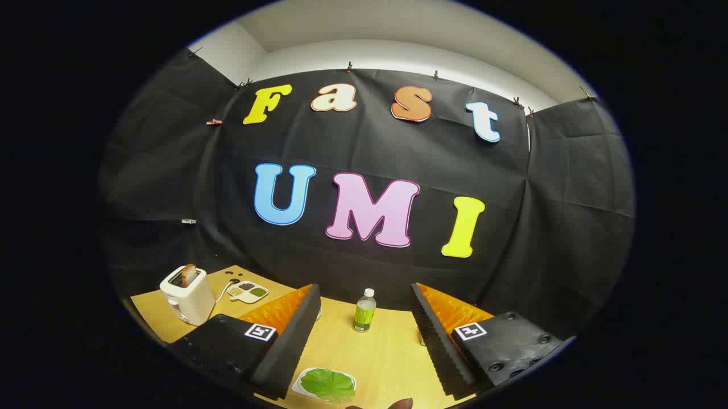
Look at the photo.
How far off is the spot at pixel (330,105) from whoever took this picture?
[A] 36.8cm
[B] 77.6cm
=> [B]
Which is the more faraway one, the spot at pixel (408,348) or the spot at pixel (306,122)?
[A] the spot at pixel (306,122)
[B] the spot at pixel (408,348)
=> [A]
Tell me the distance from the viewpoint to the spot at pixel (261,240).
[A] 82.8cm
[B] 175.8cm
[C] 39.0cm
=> [A]
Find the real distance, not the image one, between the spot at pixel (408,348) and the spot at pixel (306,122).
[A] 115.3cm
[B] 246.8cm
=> [A]
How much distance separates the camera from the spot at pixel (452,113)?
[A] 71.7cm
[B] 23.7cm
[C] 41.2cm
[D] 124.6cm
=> [A]
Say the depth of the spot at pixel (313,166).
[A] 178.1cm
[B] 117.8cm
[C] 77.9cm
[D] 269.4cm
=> [C]
